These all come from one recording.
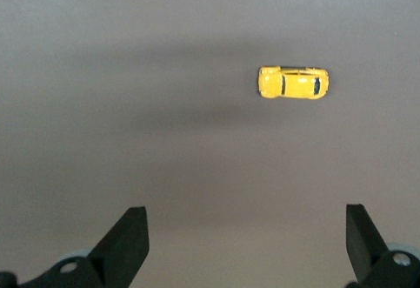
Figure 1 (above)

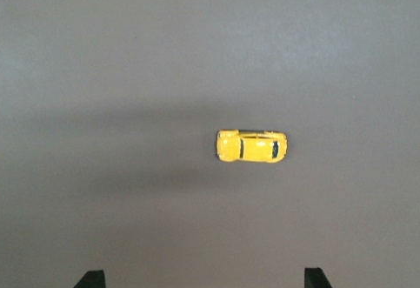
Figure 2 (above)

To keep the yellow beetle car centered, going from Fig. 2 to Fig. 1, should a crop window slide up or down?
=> Up.
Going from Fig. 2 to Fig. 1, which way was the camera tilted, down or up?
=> Down.
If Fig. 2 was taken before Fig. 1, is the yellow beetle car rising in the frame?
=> Yes.
